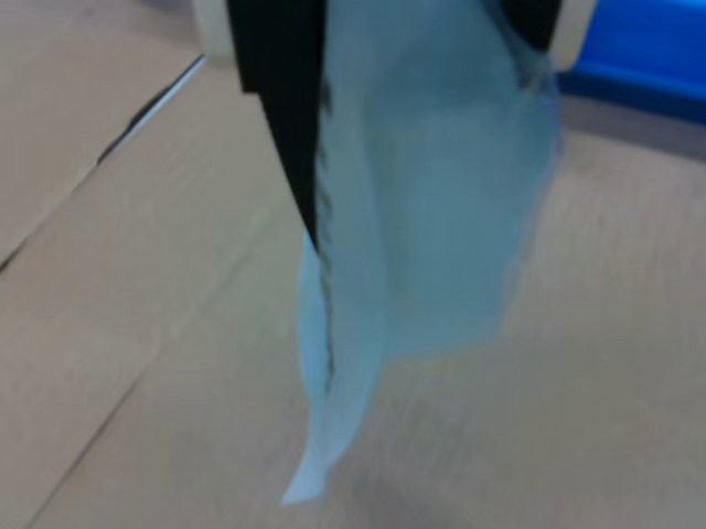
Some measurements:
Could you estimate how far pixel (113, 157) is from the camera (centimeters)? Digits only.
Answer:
28.4
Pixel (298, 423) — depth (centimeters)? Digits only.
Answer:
20.9
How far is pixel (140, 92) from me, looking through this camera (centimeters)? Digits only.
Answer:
30.8
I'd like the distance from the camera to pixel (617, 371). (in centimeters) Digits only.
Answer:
21.3
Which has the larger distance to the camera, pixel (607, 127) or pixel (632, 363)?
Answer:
pixel (607, 127)
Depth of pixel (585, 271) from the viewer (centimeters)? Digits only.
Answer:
23.6
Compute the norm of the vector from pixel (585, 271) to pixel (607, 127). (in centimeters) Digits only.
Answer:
7.5
